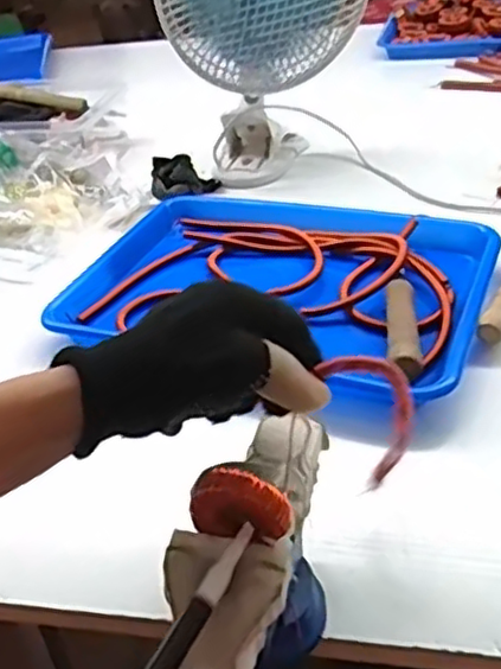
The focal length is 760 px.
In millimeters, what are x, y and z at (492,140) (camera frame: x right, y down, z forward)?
(276, -222, 882)

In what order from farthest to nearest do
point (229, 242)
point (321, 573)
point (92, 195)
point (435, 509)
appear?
1. point (92, 195)
2. point (229, 242)
3. point (435, 509)
4. point (321, 573)

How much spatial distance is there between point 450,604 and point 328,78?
0.871 m

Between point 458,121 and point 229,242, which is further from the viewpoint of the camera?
point 458,121

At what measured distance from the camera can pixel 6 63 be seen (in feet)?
4.796

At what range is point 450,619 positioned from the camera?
39.6 cm

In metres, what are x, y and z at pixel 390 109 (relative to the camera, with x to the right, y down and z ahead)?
(0.191, -0.308, 1.044)

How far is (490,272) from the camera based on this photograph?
0.624 meters

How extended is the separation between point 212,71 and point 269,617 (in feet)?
2.003

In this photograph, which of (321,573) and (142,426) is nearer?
(142,426)

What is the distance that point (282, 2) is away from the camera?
0.740 metres

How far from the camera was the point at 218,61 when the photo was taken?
769 mm

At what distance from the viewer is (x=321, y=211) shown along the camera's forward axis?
0.744 meters

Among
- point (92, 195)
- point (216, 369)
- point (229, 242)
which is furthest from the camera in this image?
point (92, 195)

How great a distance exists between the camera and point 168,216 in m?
0.769

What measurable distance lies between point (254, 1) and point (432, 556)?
1.786ft

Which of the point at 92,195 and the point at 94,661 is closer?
the point at 92,195

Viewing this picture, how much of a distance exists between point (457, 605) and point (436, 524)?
0.182 ft

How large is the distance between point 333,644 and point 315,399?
0.128 metres

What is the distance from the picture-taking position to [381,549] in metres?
0.438

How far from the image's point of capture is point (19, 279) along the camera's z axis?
2.348 ft

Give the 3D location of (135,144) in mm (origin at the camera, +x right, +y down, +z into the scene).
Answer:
(-155, -257, 1010)

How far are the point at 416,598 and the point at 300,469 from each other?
92 millimetres
